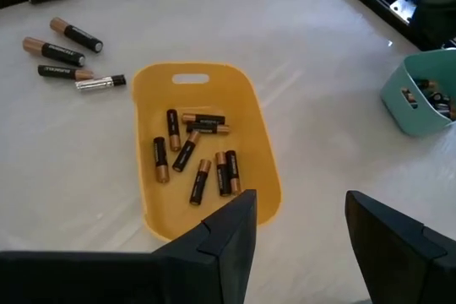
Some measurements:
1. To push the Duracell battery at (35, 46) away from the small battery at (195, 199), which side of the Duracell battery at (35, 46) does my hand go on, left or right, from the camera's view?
Right.
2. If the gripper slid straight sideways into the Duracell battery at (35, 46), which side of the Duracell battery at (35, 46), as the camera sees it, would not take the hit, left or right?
Left.
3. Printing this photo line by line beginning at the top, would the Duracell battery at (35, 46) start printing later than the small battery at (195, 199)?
No.
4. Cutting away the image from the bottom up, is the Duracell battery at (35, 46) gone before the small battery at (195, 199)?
No.
